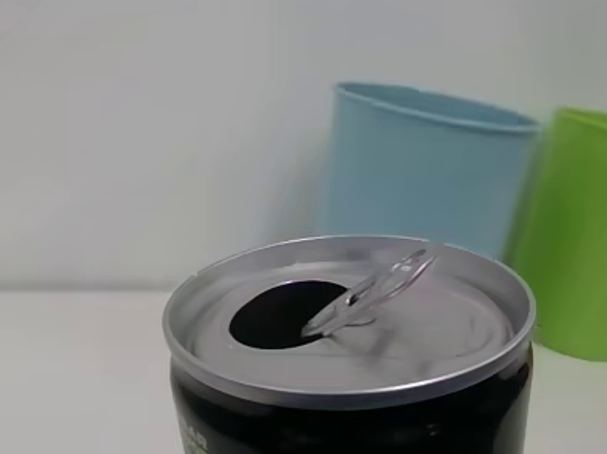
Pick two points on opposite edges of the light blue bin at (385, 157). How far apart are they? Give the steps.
Real size ≈ 14.7 cm
Edge pixels: (329, 154), (523, 183)
Size in pixels = √((523 − 329)² + (183 − 154)²) = 196 px
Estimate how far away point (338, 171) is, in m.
0.445
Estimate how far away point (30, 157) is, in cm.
51.5
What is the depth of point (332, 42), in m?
0.548
